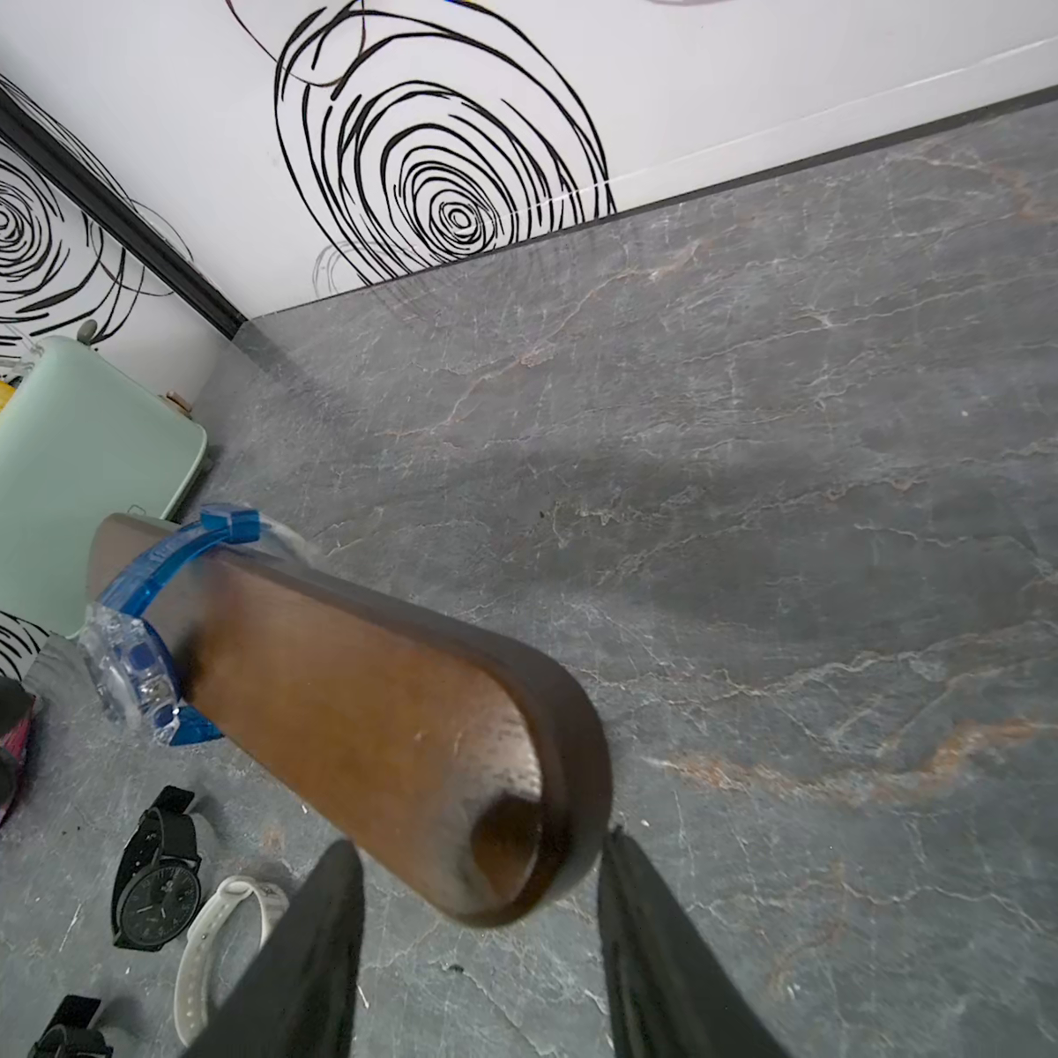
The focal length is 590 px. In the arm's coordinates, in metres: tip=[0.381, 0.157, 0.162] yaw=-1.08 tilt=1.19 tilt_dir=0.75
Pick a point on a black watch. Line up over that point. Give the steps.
Black watch: pixel (154, 897)
Spot straight below the gripper: (484, 864)
Offset right in the picture ≈ -0.294 m
Offset up in the picture ≈ 0.027 m (as if seen from straight overhead; perspective puts the point's pixel below the landing spot)
Picture right, in the arm's axes = (cos(yaw), sin(yaw)) = (cos(-1.08), sin(-1.08)) = (0.471, -0.882)
Picture up, in the arm's axes = (-sin(yaw), cos(yaw)) = (0.882, 0.471)
Move = offset right * picture right + offset up * picture up = -0.294 * (0.471, -0.882) + 0.027 * (0.882, 0.471) = (-0.115, 0.272) m
New position = tip + move = (0.381, 0.157) + (-0.115, 0.272) = (0.266, 0.429) m
Length of the move = sqrt((-0.115)^2 + 0.272^2) = 0.295 m
Lined up before moving (within 0.02 m)? 0.295 >= 0.02, so no
